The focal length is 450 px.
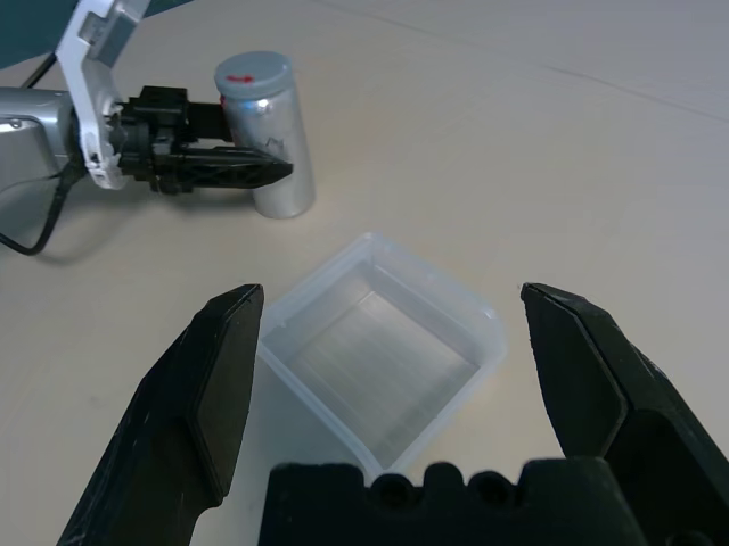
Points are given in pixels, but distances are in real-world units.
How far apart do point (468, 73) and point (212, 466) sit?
1.735ft

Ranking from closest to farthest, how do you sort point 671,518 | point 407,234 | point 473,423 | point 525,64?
point 671,518 → point 473,423 → point 407,234 → point 525,64

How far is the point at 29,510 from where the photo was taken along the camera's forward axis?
0.757 feet

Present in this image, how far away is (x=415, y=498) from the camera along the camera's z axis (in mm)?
62

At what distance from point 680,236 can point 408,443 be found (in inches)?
9.83

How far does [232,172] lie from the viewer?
1.048 ft

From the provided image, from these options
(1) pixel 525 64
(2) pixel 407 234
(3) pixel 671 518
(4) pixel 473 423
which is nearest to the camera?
(3) pixel 671 518

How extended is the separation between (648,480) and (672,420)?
0.012 metres

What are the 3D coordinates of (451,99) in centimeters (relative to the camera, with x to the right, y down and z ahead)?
(10.1, -18.4, 47.6)

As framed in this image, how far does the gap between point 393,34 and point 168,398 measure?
2.113 ft

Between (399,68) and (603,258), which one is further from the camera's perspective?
(399,68)

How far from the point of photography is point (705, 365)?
251 mm

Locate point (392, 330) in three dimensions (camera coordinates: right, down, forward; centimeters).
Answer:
(2.2, 3.7, 28.4)

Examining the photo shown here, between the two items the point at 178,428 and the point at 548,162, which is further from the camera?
the point at 548,162

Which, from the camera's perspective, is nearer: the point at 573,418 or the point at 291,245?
the point at 573,418

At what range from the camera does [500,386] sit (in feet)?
0.838

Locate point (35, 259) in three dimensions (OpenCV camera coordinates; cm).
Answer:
(-26.4, -1.0, 36.5)

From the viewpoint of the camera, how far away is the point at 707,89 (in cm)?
44.5

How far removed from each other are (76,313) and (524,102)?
44.9 centimetres

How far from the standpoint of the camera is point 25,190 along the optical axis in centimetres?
42.4

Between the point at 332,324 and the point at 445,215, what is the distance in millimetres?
134

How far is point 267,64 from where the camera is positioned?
312 mm

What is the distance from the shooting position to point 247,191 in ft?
1.317
